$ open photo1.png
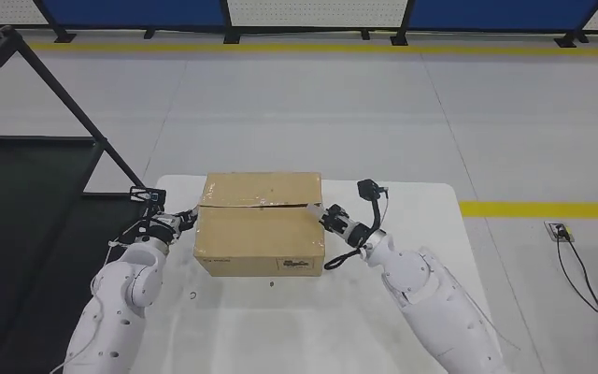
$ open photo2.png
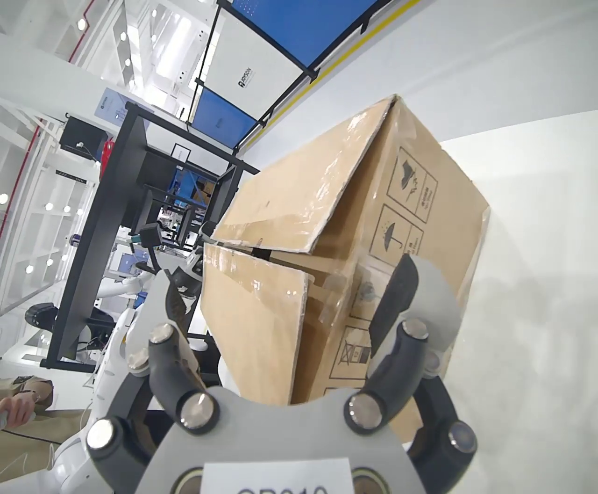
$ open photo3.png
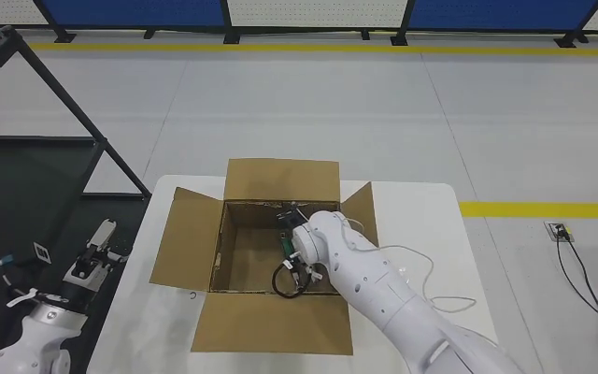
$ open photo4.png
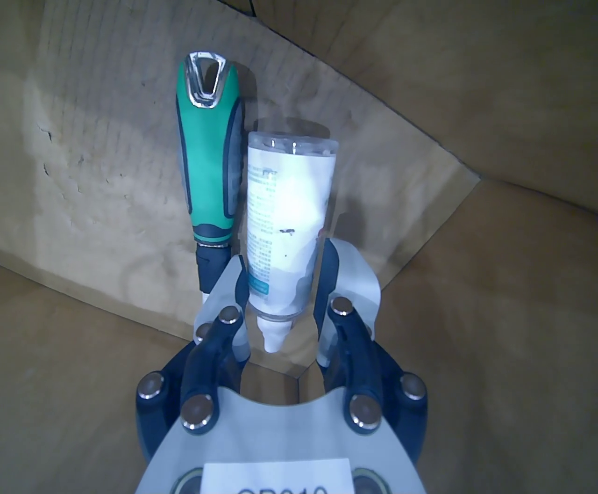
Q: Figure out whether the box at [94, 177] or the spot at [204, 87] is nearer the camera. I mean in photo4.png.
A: the spot at [204, 87]
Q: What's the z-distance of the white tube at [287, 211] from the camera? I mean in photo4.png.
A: about 0.10 m
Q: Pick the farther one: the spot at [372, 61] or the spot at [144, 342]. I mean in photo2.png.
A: the spot at [372, 61]
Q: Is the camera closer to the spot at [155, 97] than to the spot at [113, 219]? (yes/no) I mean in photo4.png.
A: yes
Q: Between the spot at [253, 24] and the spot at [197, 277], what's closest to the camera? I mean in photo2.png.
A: the spot at [197, 277]
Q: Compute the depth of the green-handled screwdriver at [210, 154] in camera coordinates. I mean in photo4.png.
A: about 0.11 m
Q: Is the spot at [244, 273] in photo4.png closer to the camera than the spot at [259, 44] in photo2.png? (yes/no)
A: yes
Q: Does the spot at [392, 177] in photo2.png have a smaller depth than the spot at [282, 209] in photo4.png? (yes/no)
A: no
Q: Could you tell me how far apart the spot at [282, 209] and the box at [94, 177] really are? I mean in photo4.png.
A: about 0.12 m
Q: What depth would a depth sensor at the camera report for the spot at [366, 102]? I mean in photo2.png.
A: about 1.60 m
